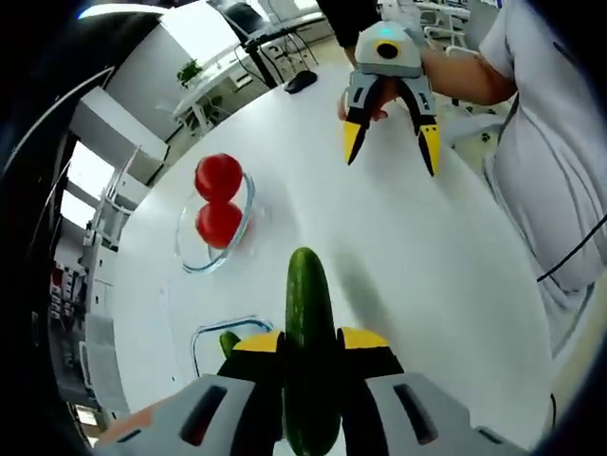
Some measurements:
what's the gap in depth from the spot at [380, 164] to the spot at [201, 142]
A) 44.7 centimeters
B) 30.0 centimeters

B

The spot at [380, 164] is how far from the spot at [351, 291]?
A) 17.1 centimeters
B) 9.4 centimeters

A

how far away is the spot at [176, 175] from the camera in this shot
A) 53.5 centimeters
B) 26.8 centimeters
C) 6.7 centimeters
D) 13.4 centimeters

A

whats closer to the camera the spot at [160, 333] or the spot at [351, 291]
A) the spot at [351, 291]
B) the spot at [160, 333]

A

I'd like the distance from the camera to the spot at [260, 253].
A) 27.6 centimeters
B) 60.0 centimeters

A

Give me the depth of the spot at [257, 258].
A) 27.5 centimeters
B) 14.0 centimeters
C) 7.1 centimeters

A

